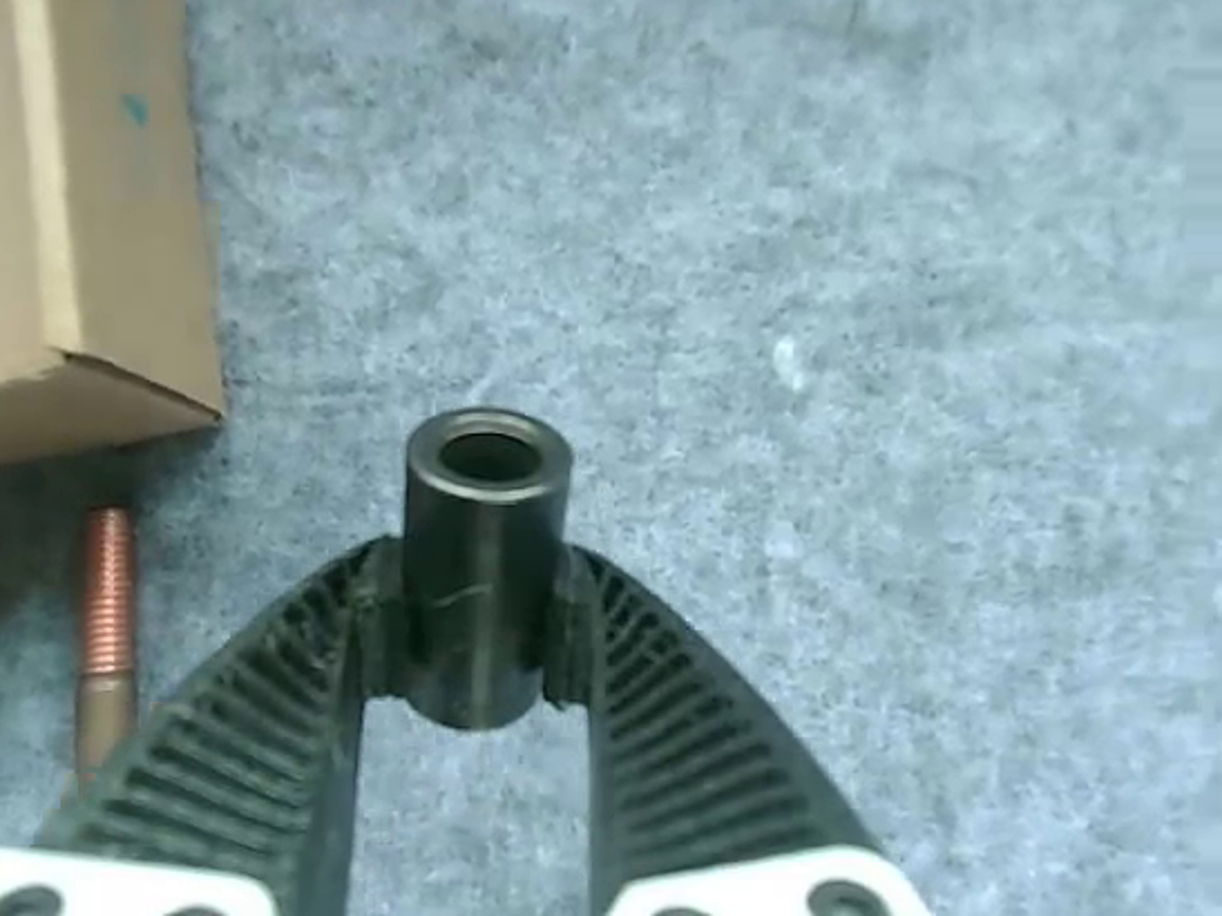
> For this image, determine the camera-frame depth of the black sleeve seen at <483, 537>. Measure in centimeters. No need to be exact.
Close to 11 cm.
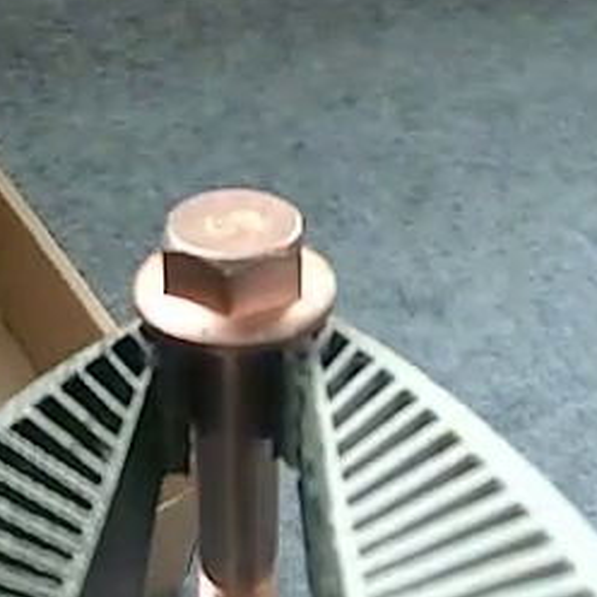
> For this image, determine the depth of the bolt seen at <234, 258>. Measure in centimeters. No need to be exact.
Close to 11 cm.
